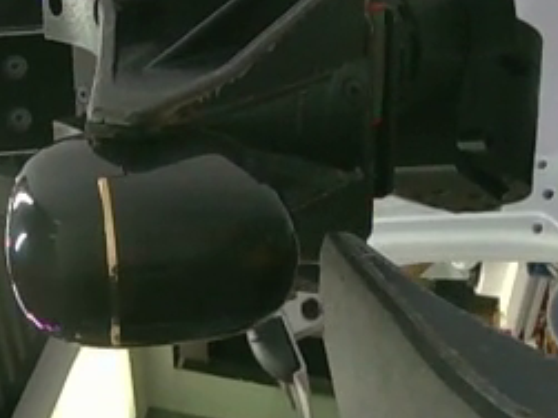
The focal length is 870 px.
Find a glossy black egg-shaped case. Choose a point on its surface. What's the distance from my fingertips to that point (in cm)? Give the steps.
Where the fingertips would meet: pixel (153, 245), depth: about 14.9 cm
Glossy black egg-shaped case: pixel (147, 245), depth: about 12.4 cm
Ahead = object depth - fingertip depth = 12.4 - 14.9 = -2.5 cm
Right of the fingertips: about 0.0 cm
Down from the fingertips: about -0.3 cm
Distance = sqrt(ahead^2 + right^2 + down^2) = sqrt((-2.5)^2 + 0.0^2 + (-0.3)^2) = 2.5 cm
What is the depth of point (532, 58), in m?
0.344
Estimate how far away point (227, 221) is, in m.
0.128
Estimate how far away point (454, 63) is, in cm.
30.9
